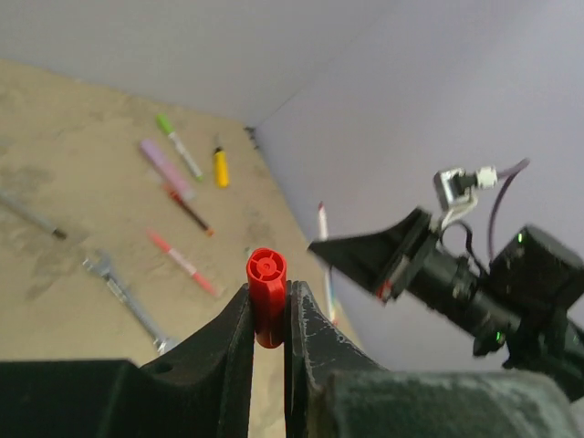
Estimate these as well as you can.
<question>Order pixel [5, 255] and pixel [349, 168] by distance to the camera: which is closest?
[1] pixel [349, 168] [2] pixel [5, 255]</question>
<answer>2</answer>
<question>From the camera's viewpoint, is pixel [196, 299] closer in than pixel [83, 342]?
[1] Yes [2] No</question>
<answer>2</answer>
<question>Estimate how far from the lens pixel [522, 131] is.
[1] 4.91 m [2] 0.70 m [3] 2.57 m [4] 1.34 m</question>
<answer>2</answer>
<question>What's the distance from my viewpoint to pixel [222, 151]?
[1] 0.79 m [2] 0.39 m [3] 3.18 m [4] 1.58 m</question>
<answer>1</answer>
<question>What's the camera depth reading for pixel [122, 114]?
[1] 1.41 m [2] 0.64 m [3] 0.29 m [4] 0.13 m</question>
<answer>2</answer>
